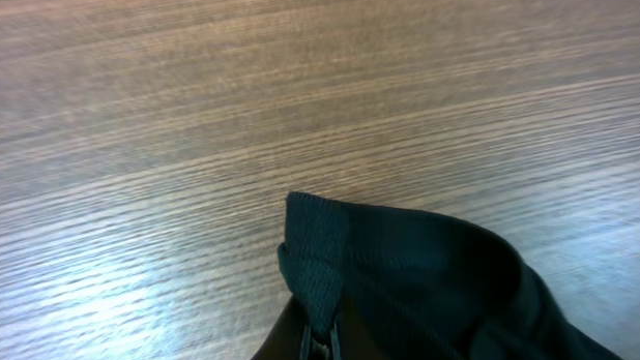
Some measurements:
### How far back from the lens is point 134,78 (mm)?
about 150 millimeters

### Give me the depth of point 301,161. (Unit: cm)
about 14.3 centimeters

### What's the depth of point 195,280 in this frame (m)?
about 0.129 meters

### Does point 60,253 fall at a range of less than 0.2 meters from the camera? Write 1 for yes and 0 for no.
1

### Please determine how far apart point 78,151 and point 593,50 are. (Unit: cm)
about 24.3 centimeters

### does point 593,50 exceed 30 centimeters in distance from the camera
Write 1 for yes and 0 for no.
0

